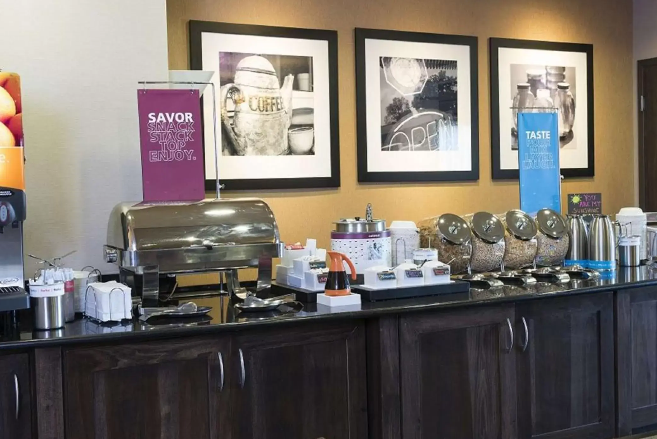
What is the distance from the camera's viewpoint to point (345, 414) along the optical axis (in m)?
3.12

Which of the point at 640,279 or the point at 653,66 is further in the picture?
the point at 653,66

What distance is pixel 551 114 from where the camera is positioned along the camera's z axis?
16.0 ft

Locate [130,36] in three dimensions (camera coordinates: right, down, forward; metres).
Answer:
(-0.92, -0.84, 3.78)

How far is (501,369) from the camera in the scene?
10.9 feet

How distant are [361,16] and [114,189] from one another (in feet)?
7.50

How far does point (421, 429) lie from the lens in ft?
10.4

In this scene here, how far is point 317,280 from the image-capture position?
11.0 feet

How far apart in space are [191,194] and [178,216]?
25 cm

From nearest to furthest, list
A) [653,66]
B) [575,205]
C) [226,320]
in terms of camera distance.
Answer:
[226,320] < [575,205] < [653,66]

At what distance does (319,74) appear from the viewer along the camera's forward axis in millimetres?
5146

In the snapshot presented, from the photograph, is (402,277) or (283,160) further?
(283,160)

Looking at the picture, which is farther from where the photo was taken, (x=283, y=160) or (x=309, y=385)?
(x=283, y=160)

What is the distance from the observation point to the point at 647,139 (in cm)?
629

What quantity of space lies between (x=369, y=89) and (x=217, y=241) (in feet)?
7.95

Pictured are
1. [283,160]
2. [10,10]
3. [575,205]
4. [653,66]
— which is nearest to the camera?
[10,10]

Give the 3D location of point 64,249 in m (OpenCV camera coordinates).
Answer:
(-1.18, 0.13, 3.67)

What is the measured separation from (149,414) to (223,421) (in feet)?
0.86

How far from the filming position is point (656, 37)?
615 centimetres

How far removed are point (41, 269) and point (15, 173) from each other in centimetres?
42

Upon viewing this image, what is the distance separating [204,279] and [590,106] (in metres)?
3.34

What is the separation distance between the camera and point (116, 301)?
296cm

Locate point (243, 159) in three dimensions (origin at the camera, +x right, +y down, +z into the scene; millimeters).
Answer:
(-514, -367, 4933)
